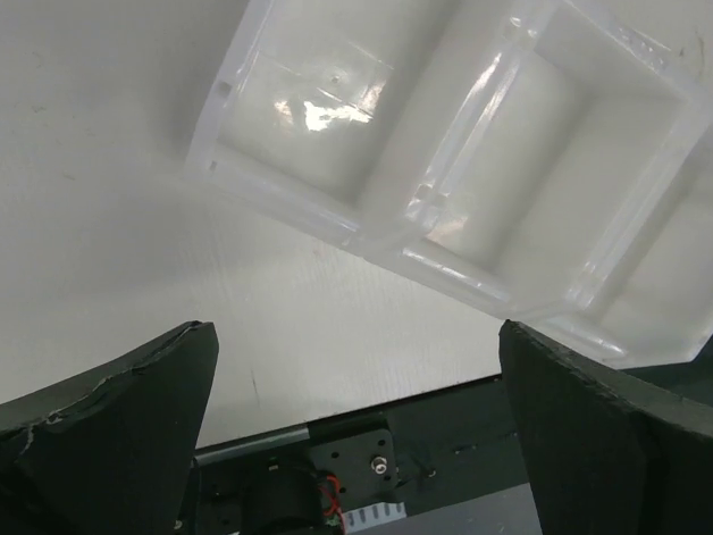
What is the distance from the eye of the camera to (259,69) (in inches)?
11.51

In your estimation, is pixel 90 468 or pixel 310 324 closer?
pixel 90 468

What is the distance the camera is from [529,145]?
1.136 ft

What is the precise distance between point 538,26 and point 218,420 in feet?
1.144

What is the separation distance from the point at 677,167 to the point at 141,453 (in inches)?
12.63

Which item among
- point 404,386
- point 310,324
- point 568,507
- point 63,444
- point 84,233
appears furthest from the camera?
point 404,386

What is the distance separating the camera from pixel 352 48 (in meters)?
0.299

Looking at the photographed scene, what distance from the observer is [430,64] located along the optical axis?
0.305 meters

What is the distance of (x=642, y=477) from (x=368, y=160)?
0.276 metres

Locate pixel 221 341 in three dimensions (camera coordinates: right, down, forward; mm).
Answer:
(-100, 55, 363)

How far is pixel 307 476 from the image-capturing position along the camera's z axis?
1.311 ft

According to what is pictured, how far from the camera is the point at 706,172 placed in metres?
0.356

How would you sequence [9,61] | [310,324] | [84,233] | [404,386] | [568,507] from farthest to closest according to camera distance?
[404,386], [310,324], [84,233], [9,61], [568,507]

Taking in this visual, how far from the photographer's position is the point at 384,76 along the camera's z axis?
1.011ft

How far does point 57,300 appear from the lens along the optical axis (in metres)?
0.332

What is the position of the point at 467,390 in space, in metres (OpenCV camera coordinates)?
(0.096, 0.106, 0.422)

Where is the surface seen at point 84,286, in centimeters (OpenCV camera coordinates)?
(-18.4, 1.3, 33.0)

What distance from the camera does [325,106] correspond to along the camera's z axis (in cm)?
30.8

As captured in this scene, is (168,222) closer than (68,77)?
No

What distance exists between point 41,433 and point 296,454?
0.364m

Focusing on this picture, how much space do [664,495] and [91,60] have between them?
1.061 ft

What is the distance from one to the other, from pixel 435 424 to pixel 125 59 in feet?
1.184
